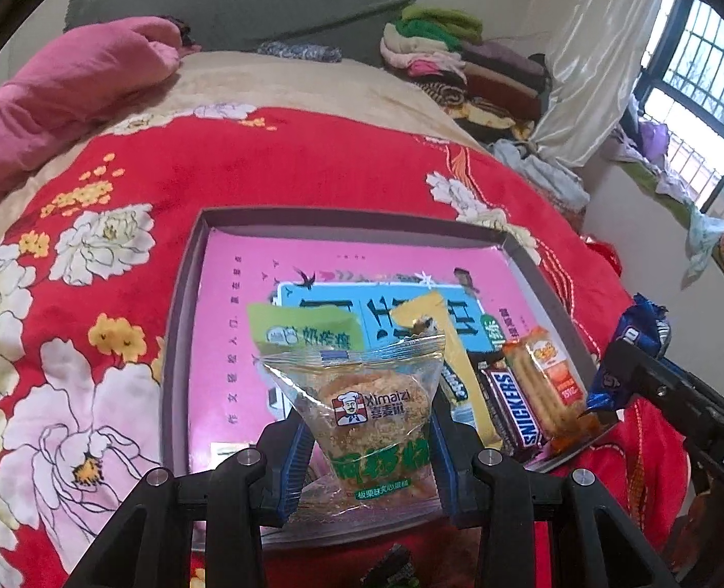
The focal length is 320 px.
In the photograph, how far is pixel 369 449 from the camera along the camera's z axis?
87 mm

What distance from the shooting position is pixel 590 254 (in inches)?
15.39

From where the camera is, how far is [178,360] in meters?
0.153

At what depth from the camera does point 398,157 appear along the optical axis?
446 mm

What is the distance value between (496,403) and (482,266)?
0.505ft

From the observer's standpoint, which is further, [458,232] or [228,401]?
[458,232]

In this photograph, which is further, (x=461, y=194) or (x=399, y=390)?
(x=461, y=194)

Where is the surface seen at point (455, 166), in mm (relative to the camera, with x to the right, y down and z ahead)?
(159, -222, 501)

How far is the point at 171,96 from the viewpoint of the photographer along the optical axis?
1.769 feet

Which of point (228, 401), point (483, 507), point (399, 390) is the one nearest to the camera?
point (483, 507)

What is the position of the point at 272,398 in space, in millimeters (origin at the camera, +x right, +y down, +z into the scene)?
(-52, 59, 170)

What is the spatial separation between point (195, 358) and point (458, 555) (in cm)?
18.6

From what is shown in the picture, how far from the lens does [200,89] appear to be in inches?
23.09

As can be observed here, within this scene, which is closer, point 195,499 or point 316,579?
point 195,499

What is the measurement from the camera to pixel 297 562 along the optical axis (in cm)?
10.6

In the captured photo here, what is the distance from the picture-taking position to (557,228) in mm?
424

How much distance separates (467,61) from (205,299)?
178.0cm

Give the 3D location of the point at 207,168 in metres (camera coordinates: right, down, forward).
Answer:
(-0.176, -0.145, 0.311)

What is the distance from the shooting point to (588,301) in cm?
30.6

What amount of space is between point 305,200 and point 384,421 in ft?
0.884

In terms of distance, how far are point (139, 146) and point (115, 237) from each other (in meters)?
0.219

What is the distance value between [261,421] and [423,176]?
379mm

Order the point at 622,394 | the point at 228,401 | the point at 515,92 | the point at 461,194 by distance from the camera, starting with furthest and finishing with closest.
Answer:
1. the point at 515,92
2. the point at 461,194
3. the point at 228,401
4. the point at 622,394
